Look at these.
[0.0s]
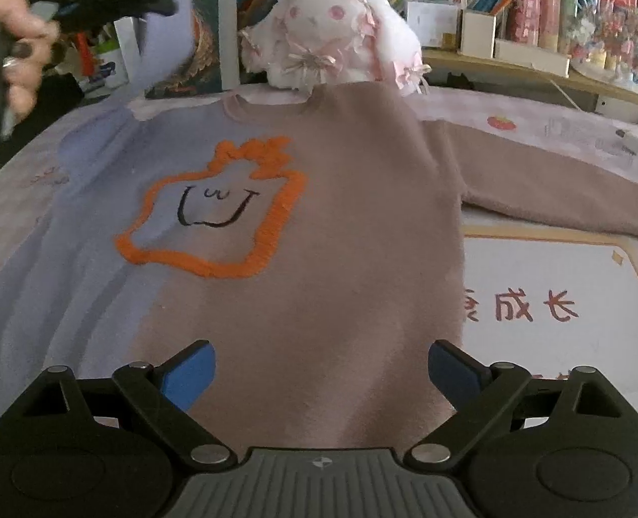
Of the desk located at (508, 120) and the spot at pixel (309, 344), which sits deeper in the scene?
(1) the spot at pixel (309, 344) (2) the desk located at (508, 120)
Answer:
(2) the desk located at (508, 120)
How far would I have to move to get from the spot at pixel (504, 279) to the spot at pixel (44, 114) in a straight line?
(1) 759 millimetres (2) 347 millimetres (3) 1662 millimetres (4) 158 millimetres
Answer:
(1) 759 millimetres
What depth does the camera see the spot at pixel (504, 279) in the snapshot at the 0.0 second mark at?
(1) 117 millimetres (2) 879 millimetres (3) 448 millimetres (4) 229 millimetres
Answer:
(4) 229 millimetres
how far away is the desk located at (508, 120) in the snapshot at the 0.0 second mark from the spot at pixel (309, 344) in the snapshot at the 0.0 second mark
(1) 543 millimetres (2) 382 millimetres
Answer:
(2) 382 millimetres
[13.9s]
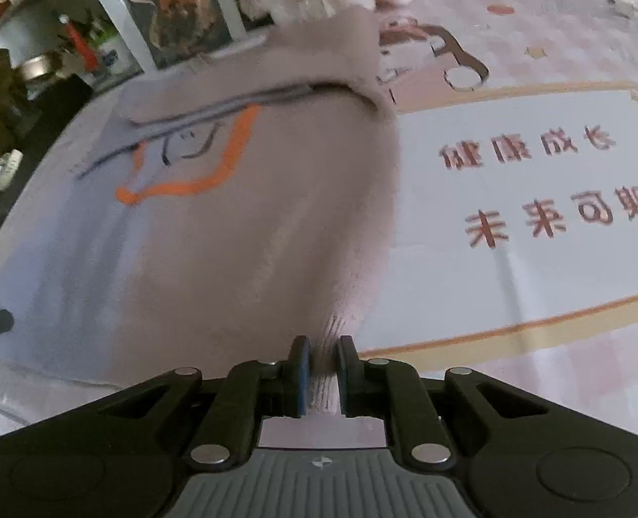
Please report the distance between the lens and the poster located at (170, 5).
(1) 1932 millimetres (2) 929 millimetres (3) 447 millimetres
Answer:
(3) 447 millimetres
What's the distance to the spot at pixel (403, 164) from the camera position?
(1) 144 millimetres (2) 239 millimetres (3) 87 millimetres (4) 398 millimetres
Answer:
(2) 239 millimetres
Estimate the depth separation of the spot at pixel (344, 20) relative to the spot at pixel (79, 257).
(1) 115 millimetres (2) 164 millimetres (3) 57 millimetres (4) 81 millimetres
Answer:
(3) 57 millimetres
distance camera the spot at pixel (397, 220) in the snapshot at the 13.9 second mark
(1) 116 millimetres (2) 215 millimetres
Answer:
(2) 215 millimetres
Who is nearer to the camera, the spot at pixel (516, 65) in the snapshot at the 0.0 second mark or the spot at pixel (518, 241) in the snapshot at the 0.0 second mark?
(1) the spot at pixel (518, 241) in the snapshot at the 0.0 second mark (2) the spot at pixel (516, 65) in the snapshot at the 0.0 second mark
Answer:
(1) the spot at pixel (518, 241) in the snapshot at the 0.0 second mark
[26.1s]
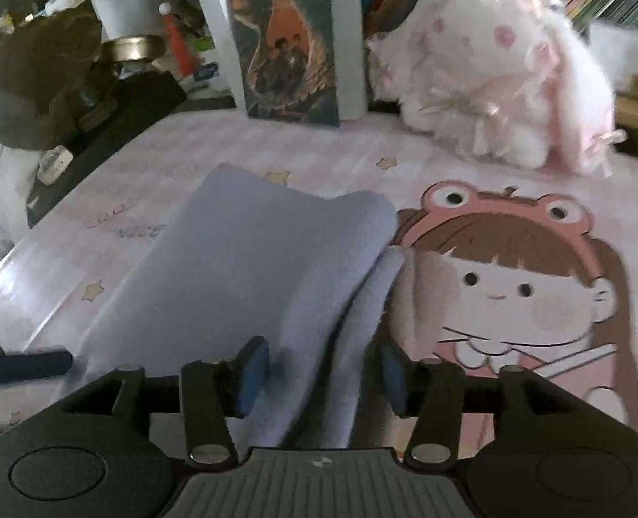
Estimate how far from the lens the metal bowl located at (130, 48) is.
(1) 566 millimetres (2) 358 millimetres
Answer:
(1) 566 millimetres
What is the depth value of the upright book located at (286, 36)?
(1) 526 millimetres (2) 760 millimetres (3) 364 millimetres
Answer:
(3) 364 millimetres
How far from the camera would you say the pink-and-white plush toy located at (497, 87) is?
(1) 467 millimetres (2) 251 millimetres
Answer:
(2) 251 millimetres
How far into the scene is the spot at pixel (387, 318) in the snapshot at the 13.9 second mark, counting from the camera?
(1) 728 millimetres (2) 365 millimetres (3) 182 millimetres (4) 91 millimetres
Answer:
(3) 182 millimetres
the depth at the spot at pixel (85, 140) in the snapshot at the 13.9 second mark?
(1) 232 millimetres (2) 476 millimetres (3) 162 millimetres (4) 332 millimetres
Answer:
(2) 476 millimetres
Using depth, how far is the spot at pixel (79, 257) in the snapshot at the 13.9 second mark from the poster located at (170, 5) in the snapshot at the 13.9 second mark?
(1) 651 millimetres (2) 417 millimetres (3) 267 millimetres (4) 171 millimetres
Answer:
(2) 417 millimetres
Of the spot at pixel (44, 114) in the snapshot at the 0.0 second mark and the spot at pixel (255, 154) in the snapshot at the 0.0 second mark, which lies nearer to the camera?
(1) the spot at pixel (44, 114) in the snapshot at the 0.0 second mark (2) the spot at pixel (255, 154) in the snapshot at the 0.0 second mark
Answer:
(2) the spot at pixel (255, 154) in the snapshot at the 0.0 second mark
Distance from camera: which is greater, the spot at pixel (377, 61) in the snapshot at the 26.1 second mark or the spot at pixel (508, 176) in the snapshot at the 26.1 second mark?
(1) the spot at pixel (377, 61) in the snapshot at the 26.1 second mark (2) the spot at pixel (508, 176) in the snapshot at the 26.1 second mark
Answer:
(1) the spot at pixel (377, 61) in the snapshot at the 26.1 second mark
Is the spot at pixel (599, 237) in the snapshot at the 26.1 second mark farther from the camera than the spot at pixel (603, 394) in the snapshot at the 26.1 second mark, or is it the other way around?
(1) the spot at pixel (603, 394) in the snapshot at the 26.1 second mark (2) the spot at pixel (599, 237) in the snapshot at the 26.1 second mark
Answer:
(2) the spot at pixel (599, 237) in the snapshot at the 26.1 second mark
